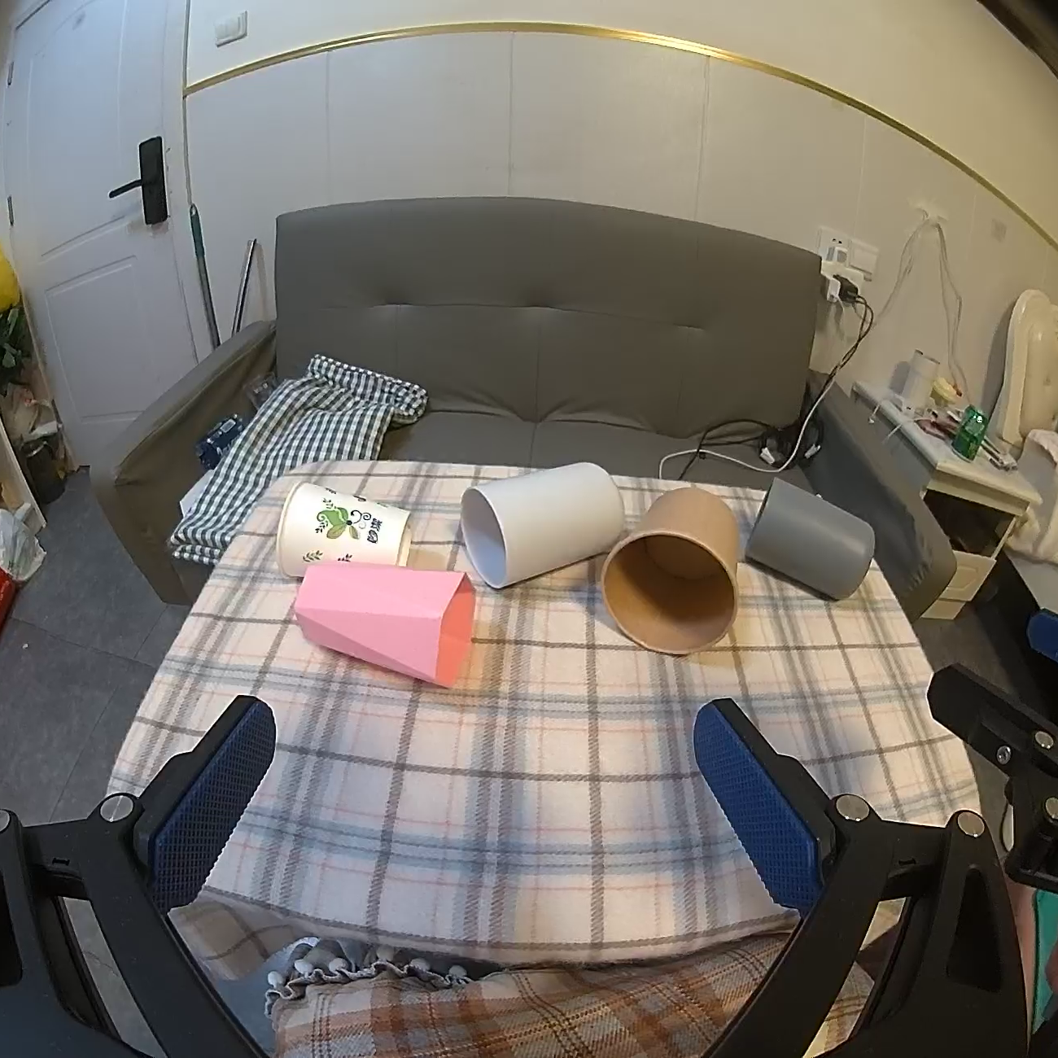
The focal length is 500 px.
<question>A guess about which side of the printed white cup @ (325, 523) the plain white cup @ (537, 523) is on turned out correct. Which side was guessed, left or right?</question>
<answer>Right</answer>
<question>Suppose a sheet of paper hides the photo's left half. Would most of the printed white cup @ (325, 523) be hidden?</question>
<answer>Yes</answer>
